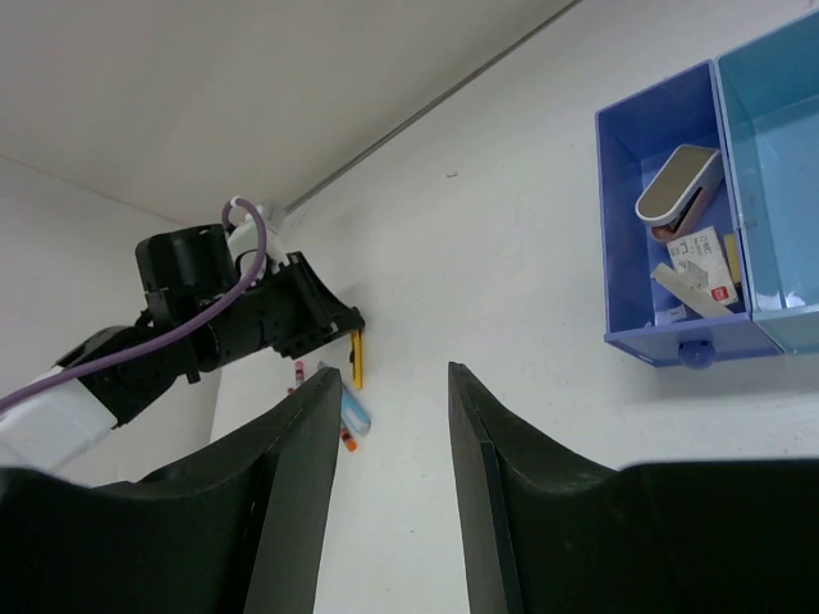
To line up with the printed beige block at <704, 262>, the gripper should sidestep right.
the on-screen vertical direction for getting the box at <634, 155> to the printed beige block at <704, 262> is down
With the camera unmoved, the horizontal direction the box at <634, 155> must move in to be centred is left.
